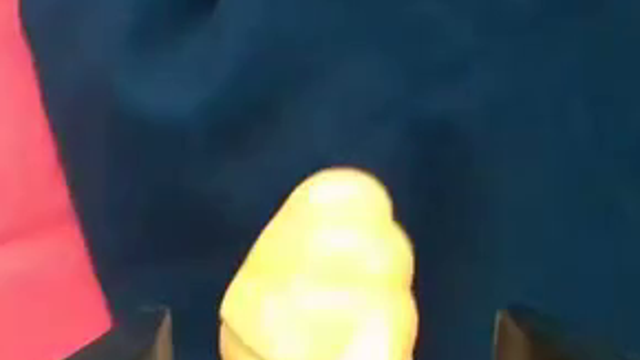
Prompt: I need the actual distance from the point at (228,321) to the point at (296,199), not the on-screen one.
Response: 0.031 m

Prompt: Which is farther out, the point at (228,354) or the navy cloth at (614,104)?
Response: Looks like the navy cloth at (614,104).

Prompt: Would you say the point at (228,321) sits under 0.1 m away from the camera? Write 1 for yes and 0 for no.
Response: 0

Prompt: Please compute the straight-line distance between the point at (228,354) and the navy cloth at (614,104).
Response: roughly 0.112 m

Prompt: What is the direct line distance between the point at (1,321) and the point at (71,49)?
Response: About 0.076 m, straight-line.

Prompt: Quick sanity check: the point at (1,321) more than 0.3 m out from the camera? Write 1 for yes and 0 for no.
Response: 0

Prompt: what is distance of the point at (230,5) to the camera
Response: Somewhere near 0.161 m.

